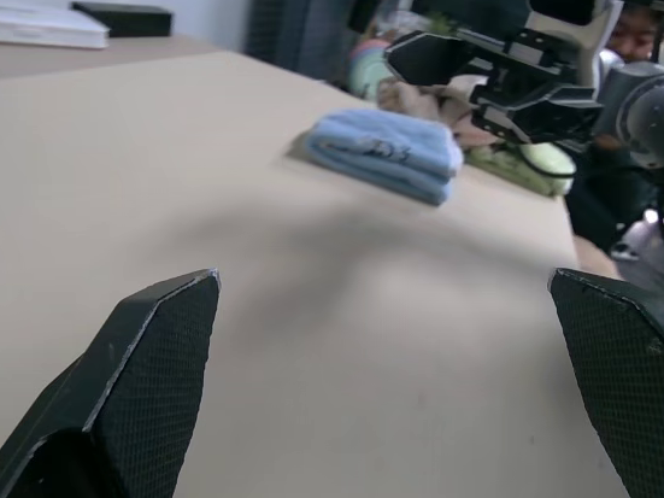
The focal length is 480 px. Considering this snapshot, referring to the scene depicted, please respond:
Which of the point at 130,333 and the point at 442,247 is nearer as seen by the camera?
the point at 130,333

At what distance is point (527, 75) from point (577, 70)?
0.092 feet

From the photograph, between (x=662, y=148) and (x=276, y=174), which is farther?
(x=276, y=174)

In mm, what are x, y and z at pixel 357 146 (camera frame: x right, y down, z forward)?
(26, -105, 482)

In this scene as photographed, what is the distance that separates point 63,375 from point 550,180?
655 mm

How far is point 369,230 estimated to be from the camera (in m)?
0.396

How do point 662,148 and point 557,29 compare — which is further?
point 662,148

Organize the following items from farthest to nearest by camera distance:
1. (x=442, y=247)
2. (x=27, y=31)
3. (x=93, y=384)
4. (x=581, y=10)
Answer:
(x=27, y=31), (x=442, y=247), (x=581, y=10), (x=93, y=384)

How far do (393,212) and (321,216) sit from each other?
8.4cm

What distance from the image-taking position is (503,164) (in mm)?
643

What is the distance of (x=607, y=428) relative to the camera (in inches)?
3.10

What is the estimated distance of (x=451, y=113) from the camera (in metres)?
0.626

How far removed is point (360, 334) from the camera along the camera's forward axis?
0.276 meters

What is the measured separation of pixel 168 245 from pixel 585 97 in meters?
0.266

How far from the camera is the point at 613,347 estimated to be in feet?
0.257

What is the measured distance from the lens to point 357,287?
0.316 meters

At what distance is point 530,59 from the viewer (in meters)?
0.268

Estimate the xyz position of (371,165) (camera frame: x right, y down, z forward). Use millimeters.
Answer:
(41, -85, 483)

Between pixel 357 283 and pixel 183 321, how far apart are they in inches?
9.44

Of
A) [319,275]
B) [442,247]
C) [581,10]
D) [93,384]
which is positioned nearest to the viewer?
[93,384]

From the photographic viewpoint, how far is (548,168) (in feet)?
2.022

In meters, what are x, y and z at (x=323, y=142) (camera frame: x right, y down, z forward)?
(-0.009, -0.110, 0.489)
